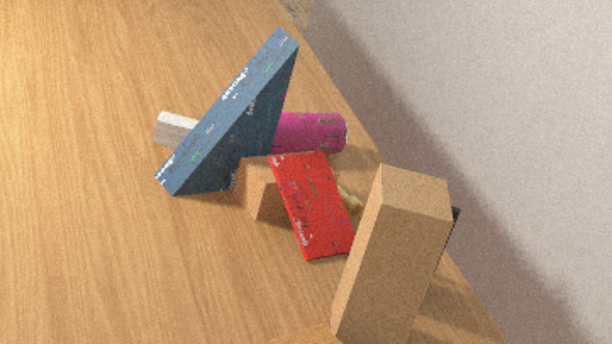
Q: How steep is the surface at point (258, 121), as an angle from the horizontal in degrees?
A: 90
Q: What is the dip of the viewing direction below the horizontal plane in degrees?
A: 28
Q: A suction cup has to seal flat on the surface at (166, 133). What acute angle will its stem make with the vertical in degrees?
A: 89
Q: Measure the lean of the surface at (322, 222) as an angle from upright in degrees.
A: 59
